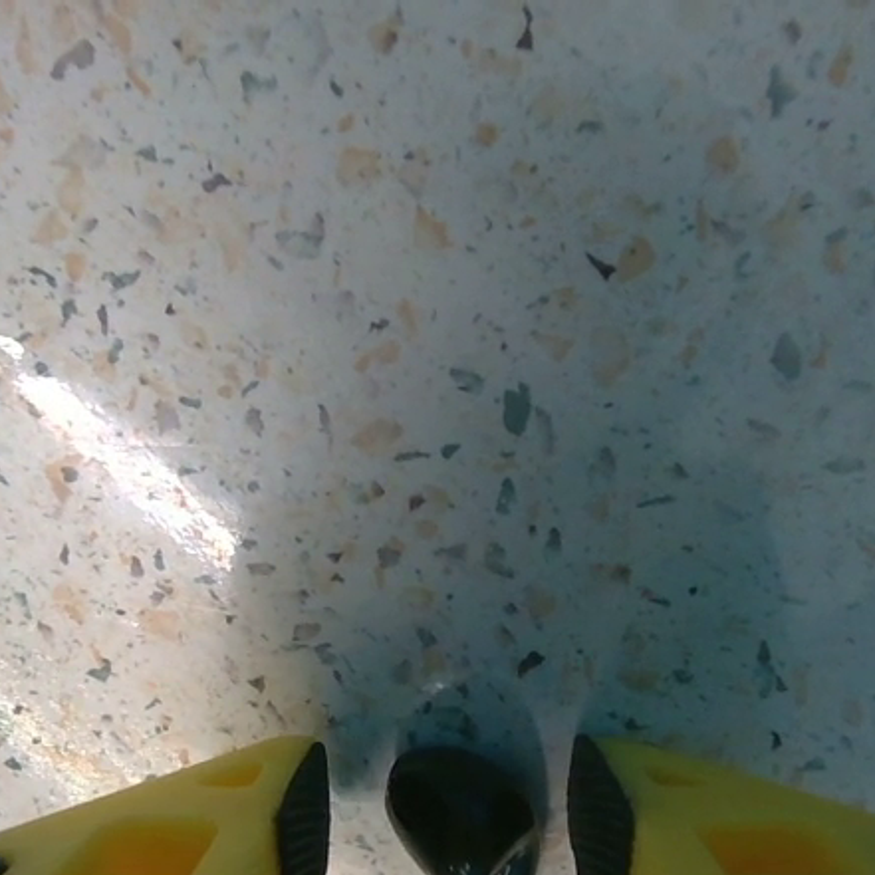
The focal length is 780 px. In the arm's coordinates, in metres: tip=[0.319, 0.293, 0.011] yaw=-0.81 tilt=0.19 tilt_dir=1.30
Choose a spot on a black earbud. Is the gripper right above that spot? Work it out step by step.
Black earbud: pixel (459, 814)
Spot straight below the gripper: (448, 772)
Gap right in the picture ≈ 0.001 m
Gap up in the picture ≈ -0.001 m
Picture right, in the arm's axes = (cos(yaw), sin(yaw)) = (cos(-0.81), sin(-0.81)) = (0.689, -0.724)
Picture up, in the arm's axes = (-sin(yaw), cos(yaw)) = (0.724, 0.689)
Move = gap right × picture right + gap up × picture up = 0.001 × (0.689, -0.724) + (-0.001) × (0.724, 0.689) = (0.000, -0.001) m
New position = tip + move = (0.319, 0.293) + (0.000, -0.001) = (0.319, 0.292) m
Distance to move = √(0.000² + (-0.001)²) = 0.001 m
Lined up (within 0.02 m)? 0.001 < 0.02, so yes
